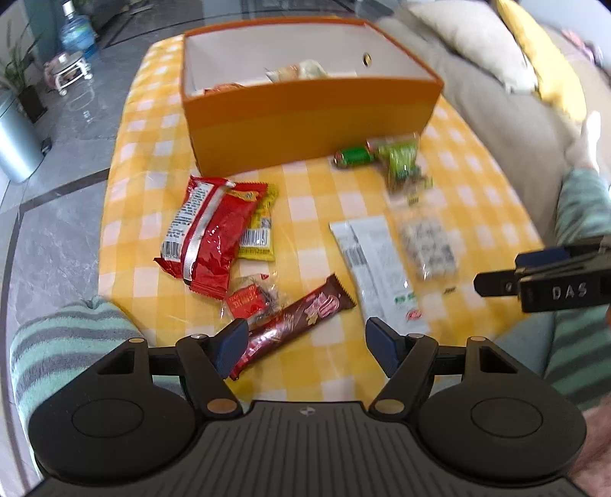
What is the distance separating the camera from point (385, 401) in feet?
0.205

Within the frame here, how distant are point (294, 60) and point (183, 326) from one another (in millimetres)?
424

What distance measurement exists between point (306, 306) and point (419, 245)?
0.444 feet

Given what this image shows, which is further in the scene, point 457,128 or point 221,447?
point 457,128

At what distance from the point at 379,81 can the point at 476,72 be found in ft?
1.930

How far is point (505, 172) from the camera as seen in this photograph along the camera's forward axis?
18.93 inches

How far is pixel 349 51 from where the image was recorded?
39.7cm

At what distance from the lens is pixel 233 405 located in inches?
2.40

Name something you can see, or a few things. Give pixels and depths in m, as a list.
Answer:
- orange box [306, 115]: 0.265 m
- red bag [206, 229]: 0.243 m
- white packet [378, 264]: 0.271 m
- brown chocolate bar [294, 321]: 0.235 m
- yellow packet [260, 229]: 0.271 m

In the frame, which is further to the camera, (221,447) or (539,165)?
(539,165)

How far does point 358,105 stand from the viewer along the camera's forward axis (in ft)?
0.888

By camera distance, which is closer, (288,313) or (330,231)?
(288,313)

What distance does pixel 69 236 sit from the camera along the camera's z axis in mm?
680

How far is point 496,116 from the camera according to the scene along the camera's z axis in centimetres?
49.6

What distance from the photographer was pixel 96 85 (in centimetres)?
107.4

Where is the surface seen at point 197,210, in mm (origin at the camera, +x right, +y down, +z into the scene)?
(-102, -42, 250)

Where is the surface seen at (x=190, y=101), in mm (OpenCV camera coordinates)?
(-100, -133, 206)

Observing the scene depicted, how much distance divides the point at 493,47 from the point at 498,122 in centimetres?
28.2
